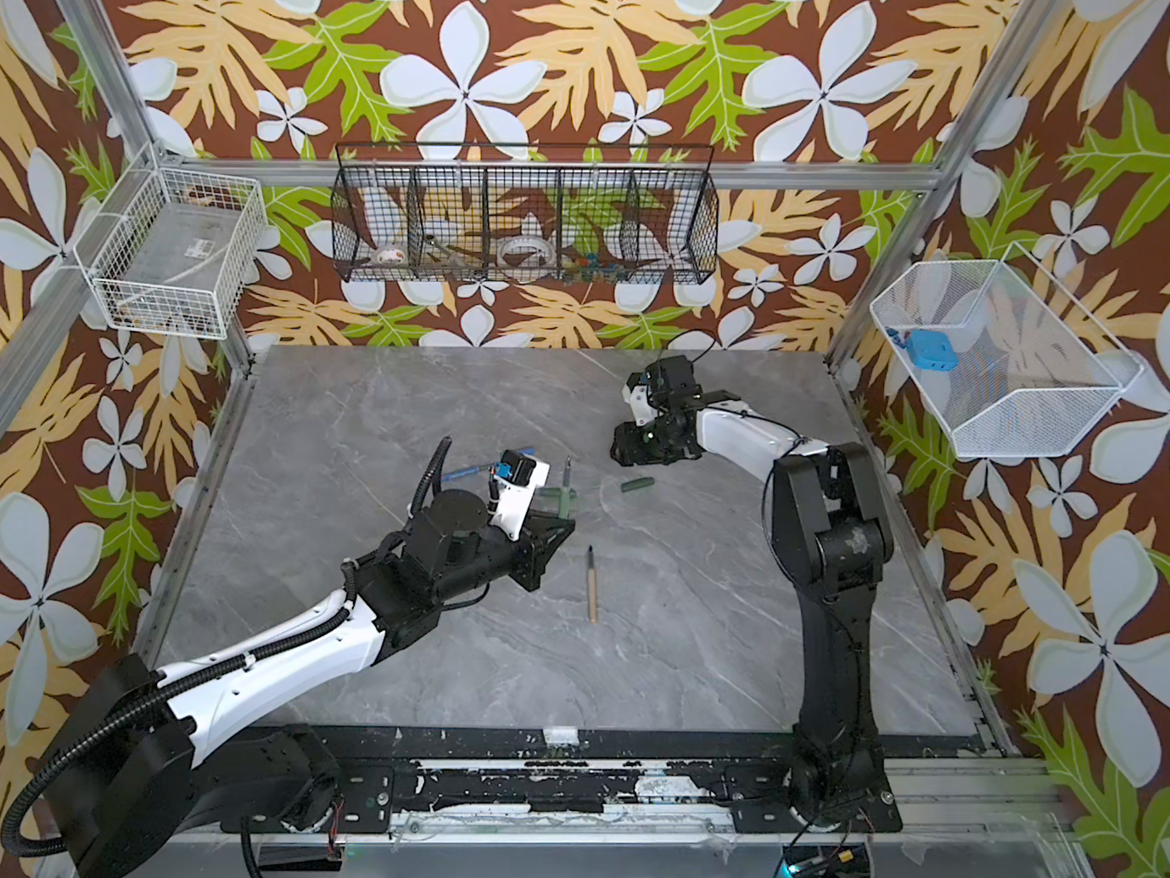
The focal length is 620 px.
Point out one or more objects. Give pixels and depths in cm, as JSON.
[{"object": "black base rail", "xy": [400, 780], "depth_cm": 77.2}, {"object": "white mesh basket", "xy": [1012, 364], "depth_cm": 82.4}, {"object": "white wire basket", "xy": [173, 251], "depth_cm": 87.4}, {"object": "blue object in basket", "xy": [932, 350], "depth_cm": 87.2}, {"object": "black wire basket", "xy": [417, 211], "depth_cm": 98.6}]
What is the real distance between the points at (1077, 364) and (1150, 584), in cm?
24.6
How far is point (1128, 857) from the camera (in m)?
0.66
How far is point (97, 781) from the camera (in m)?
0.43
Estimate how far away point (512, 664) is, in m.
0.86
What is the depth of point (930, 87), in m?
0.87
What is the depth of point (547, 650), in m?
0.88
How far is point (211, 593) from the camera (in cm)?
92.7
